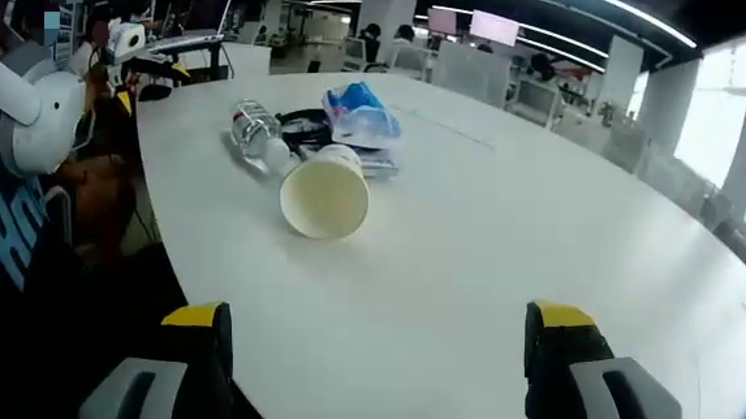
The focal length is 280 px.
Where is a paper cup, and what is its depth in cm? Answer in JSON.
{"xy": [326, 189], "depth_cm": 21.8}
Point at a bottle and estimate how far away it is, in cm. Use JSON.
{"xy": [257, 128], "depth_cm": 30.6}
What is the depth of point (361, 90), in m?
0.40
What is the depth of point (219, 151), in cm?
34.8
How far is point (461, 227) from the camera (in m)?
0.29
